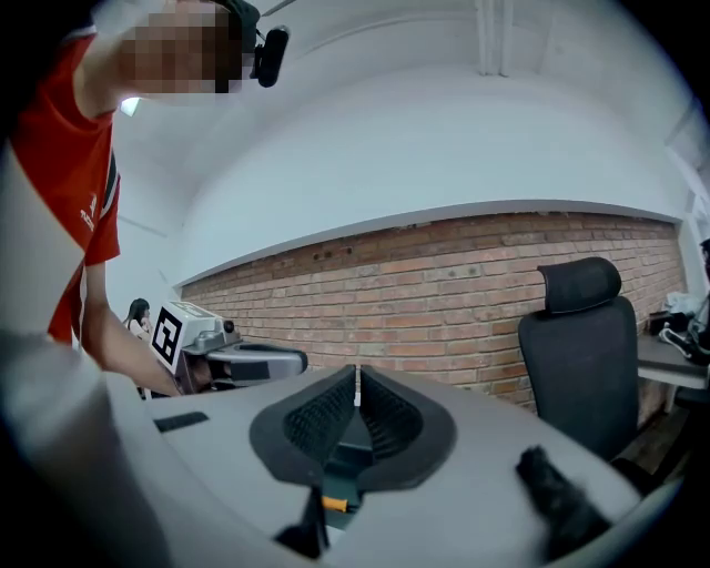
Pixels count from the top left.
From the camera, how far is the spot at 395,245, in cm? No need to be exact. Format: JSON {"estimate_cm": 74}
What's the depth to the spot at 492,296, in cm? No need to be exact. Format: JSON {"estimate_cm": 55}
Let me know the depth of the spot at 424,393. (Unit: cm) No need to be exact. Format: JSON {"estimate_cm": 7}
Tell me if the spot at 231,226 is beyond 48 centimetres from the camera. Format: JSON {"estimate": true}
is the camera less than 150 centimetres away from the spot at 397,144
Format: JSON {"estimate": true}
